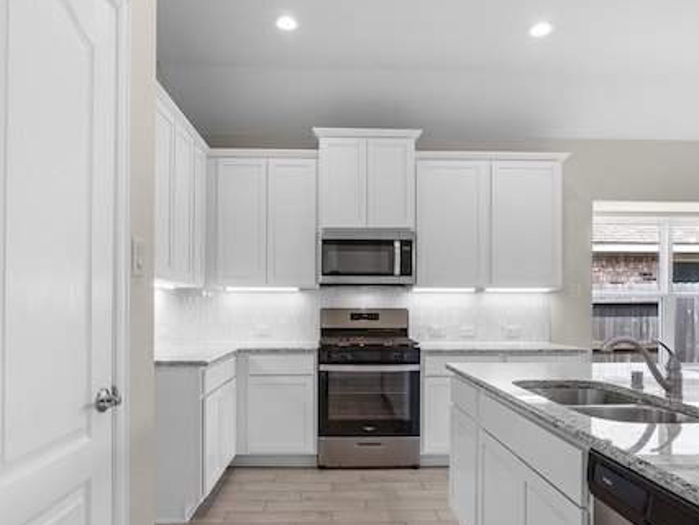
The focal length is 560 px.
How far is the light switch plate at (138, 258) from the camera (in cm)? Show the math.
Edge pixels: (137, 235), (137, 278)
True size ~ 13.1 cm
Size in pixels = 278 - 235 = 43 px
Depth = focal length * true size / size in pixels = 560 * 13.1 / 43 = 170.6 cm
